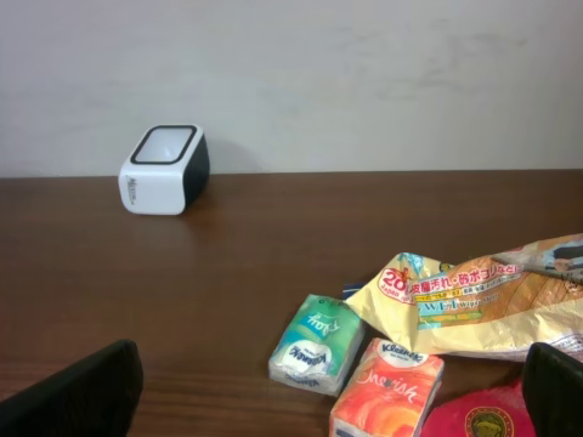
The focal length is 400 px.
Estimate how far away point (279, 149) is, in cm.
62.0
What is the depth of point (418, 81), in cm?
55.5
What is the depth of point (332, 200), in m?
0.544
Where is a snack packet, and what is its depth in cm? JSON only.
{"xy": [556, 291], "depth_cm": 21.8}
